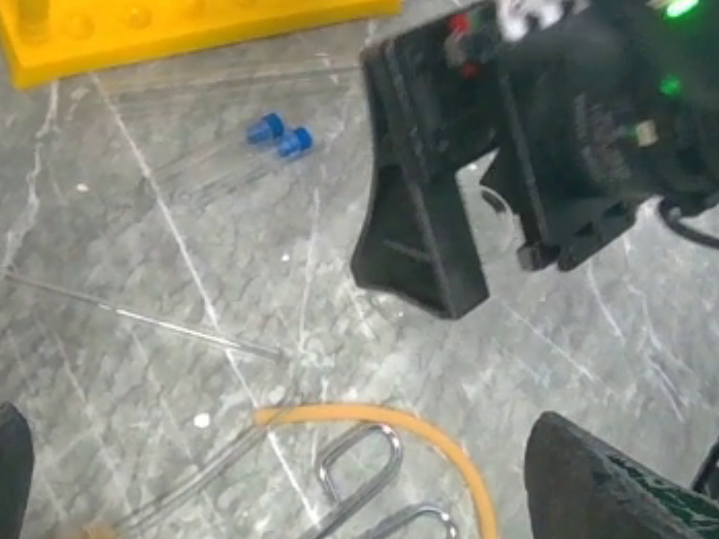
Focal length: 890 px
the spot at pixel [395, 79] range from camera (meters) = 0.295
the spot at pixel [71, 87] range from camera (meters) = 0.461
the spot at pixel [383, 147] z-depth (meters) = 0.319
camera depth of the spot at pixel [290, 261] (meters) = 0.468
